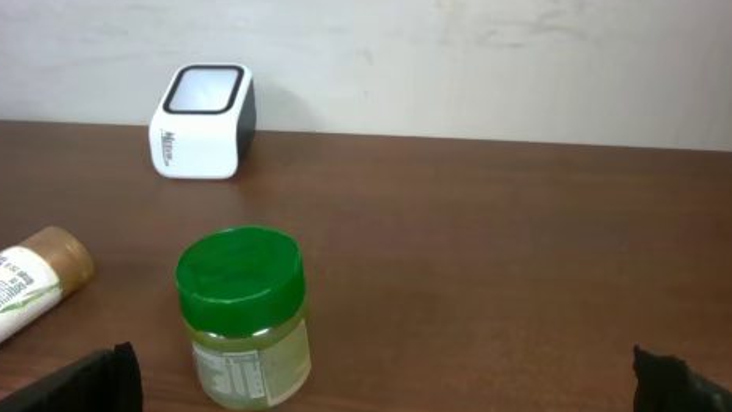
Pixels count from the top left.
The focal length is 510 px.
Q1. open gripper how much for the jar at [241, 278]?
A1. 6.0 cm.

